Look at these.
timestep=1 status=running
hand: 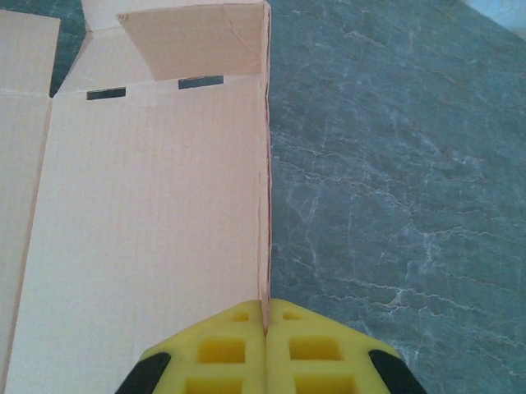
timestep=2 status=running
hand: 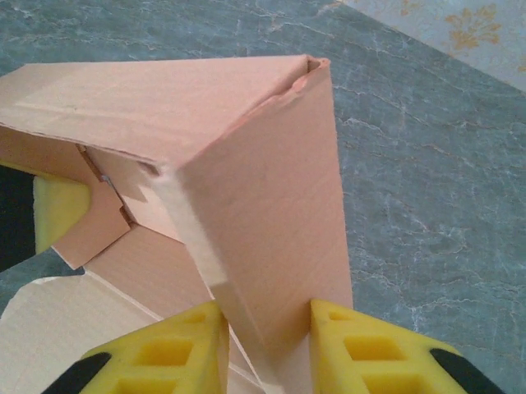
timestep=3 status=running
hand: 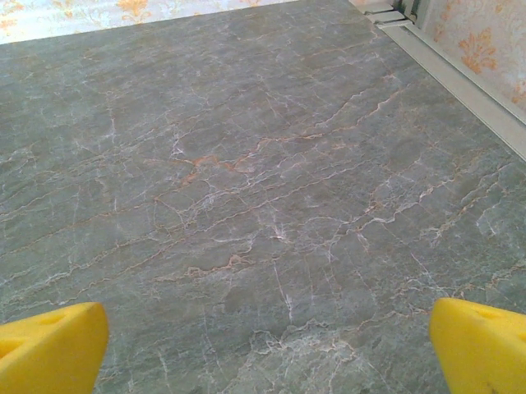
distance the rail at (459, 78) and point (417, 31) approx. 10 centimeters
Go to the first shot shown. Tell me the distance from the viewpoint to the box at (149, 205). approx. 13 centimeters
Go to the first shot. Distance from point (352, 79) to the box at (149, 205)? approx. 19 centimeters
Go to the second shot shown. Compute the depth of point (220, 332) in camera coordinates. approx. 8 centimeters
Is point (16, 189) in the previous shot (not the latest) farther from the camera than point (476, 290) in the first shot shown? no
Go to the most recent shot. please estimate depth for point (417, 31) approx. 37 centimeters
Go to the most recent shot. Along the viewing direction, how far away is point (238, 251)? approx. 18 centimeters
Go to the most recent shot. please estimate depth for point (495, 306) approx. 15 centimeters
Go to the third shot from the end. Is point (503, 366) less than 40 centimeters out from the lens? yes
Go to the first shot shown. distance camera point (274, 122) approx. 21 centimeters
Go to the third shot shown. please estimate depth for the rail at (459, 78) approx. 30 centimeters
